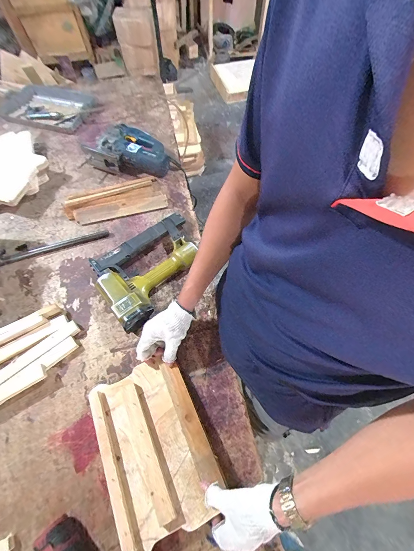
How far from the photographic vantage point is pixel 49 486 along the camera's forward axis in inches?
18.35

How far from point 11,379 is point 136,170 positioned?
2.060 ft

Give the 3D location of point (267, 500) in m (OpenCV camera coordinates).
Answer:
(0.085, 0.320, 0.365)

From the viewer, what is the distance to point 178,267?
0.636m

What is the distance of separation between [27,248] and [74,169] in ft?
1.010

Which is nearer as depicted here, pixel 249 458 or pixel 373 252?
pixel 373 252

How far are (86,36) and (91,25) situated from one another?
3.20 inches

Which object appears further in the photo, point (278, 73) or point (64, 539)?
point (64, 539)

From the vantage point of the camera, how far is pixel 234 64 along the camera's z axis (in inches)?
75.10

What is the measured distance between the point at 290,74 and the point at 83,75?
2377 millimetres

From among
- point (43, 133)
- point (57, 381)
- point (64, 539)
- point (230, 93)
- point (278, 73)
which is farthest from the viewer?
point (230, 93)

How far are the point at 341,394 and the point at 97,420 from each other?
0.431 meters

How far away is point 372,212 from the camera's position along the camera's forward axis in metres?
0.166

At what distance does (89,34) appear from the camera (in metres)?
1.726

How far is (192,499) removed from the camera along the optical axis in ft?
1.439

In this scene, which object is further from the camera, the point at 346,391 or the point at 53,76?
the point at 53,76

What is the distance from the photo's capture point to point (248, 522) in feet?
1.169

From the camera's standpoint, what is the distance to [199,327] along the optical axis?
0.602 m

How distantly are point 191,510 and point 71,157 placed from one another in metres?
0.999

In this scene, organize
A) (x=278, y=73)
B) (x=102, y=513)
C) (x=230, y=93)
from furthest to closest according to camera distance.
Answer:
(x=230, y=93) → (x=102, y=513) → (x=278, y=73)

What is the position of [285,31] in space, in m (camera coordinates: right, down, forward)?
(0.065, -0.202, 0.212)

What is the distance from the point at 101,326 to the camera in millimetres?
608

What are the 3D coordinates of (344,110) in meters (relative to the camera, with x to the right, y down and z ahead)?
(0.092, -0.110, 0.172)
